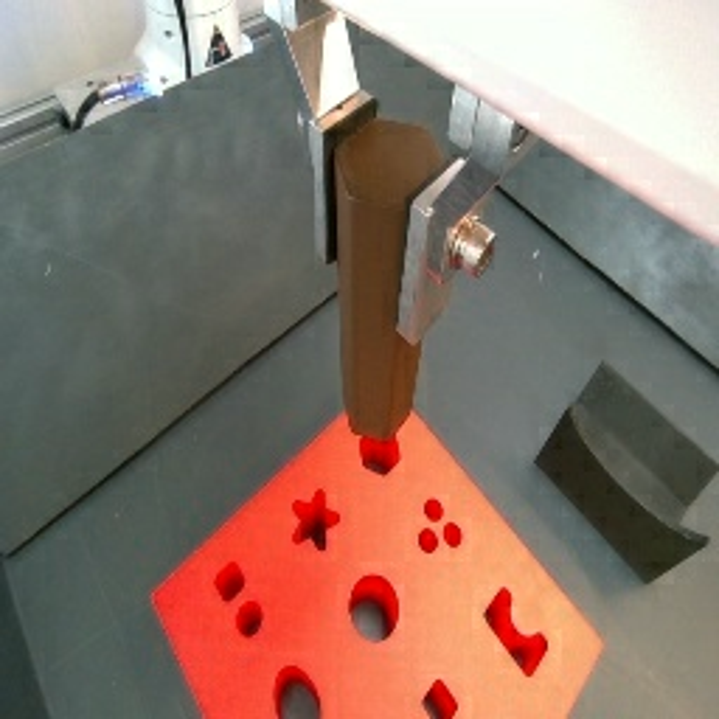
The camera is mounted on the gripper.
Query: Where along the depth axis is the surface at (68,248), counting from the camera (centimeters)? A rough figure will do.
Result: Roughly 36 centimeters.
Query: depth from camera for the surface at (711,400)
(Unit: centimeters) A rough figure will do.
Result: 48 centimeters.
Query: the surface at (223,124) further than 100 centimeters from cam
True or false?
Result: False.
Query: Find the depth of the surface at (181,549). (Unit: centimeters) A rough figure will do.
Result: The camera is 37 centimeters from the surface at (181,549).
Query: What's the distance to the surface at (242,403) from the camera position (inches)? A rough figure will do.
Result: 17 inches.
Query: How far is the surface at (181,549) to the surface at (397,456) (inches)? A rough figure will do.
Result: ~8 inches
